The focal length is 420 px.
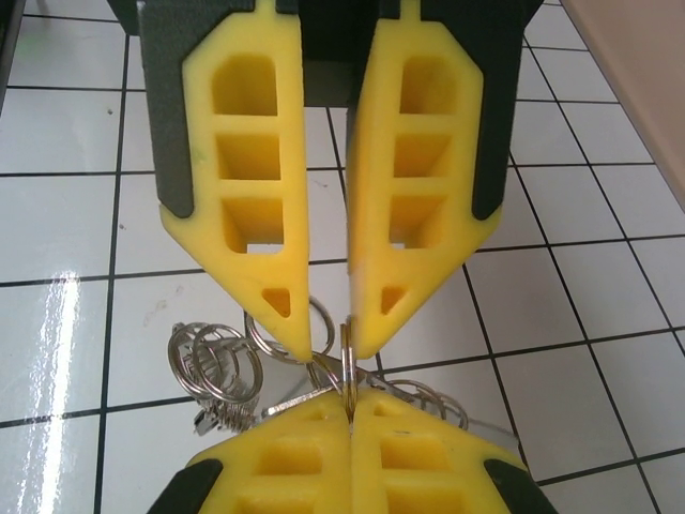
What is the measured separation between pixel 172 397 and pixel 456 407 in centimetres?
21.3

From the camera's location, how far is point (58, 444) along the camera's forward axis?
0.272m

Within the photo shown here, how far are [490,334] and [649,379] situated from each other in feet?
0.506

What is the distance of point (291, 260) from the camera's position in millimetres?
77

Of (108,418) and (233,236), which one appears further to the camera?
(108,418)

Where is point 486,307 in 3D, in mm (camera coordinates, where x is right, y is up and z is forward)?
(129, -42, 378)

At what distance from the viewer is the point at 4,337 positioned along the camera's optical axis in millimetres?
293

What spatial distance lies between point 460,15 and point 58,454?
32.9cm

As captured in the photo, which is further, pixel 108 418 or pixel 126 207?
pixel 126 207

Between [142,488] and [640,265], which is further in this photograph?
[640,265]

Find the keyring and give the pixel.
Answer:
(348, 348)

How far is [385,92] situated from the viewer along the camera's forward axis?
73 mm

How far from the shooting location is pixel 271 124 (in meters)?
0.073

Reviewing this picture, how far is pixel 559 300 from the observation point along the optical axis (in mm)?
397

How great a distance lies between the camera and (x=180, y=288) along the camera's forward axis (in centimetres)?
33.3

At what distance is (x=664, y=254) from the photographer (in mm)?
448

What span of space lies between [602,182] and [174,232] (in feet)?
1.730

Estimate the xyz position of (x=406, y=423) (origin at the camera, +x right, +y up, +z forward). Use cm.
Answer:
(1.1, -2.9, 7.4)
